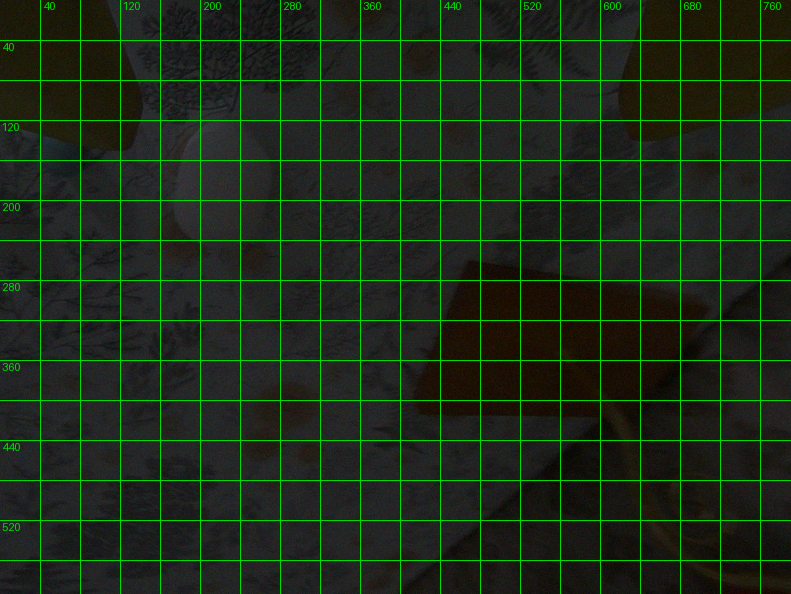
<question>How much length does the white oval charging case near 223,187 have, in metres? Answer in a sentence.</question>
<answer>Measured along its longest side, the white oval charging case near 223,187 is about 0.061m.</answer>
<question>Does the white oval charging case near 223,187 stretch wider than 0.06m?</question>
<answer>no</answer>
